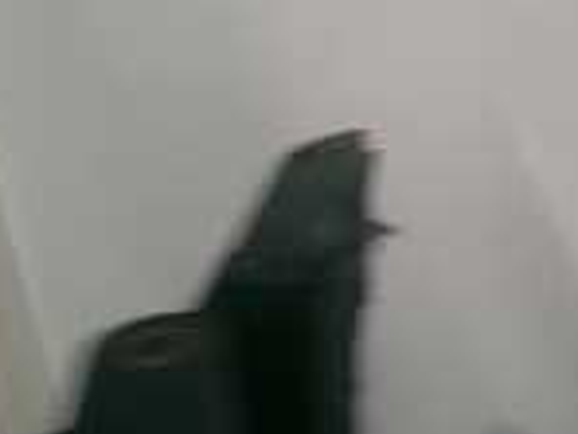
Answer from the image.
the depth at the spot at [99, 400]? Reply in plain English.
The depth is 0.069 meters.
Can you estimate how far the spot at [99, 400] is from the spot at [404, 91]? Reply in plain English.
approx 0.118 meters
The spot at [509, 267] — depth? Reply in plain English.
That's 0.162 meters.
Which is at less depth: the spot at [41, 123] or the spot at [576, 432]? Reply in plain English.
That would be the spot at [576, 432].
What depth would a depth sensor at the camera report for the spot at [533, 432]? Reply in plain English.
Roughly 0.156 meters from the viewpoint.
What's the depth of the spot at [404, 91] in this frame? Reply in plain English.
Its depth is about 0.174 meters.
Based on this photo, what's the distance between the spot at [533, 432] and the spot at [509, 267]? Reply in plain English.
It comes to 0.031 meters.
